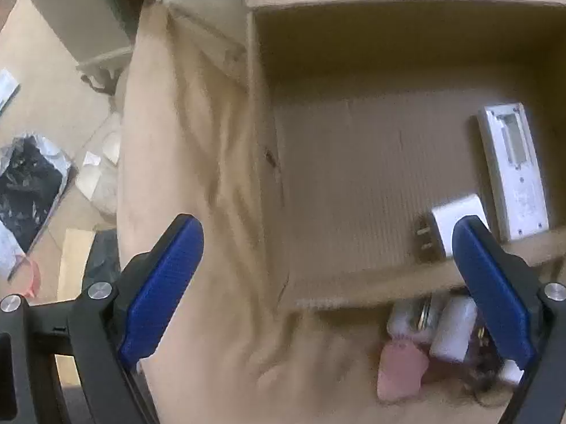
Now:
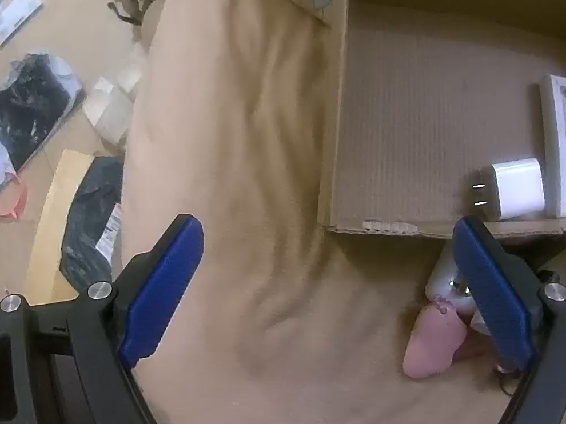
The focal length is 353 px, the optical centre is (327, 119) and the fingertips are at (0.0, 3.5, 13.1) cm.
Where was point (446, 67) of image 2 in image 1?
[379, 123]
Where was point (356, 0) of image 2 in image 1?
[281, 82]
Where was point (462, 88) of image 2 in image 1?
[398, 139]
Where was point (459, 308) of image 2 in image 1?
[419, 341]
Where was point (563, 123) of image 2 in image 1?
[504, 151]
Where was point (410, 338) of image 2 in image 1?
[378, 370]
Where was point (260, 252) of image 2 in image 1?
[240, 316]
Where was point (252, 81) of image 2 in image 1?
[210, 164]
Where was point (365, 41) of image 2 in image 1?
[297, 117]
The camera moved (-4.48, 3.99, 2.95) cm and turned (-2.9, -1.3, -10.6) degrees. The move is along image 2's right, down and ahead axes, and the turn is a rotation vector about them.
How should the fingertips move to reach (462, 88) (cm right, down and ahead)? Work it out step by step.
Same point in image 1: (398, 139)
Lens distortion: too large to triangulate
Estimated depth ≈ 27.3 cm
Right of the camera ≈ 11.0 cm
Down from the camera ≈ -2.6 cm
From the fingertips = (right, down, depth) - fingertips = (11.0, -2.6, 27.3) - (0.0, 3.5, 13.1) = (11.0, -6.1, 14.2) cm
Is that point where the fingertips would close? no
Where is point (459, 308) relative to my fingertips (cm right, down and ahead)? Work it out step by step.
Same point in image 1: (419, 341)
Lens distortion: too large to triangulate
Estimated depth ≈ 19.7 cm
Right of the camera ≈ 8.7 cm
Down from the camera ≈ 12.5 cm
From the fingertips = (right, down, depth) - fingertips = (8.7, 12.5, 19.7) - (0.0, 3.5, 13.1) = (8.7, 9.0, 6.6) cm
Is that point where the fingertips would close? no
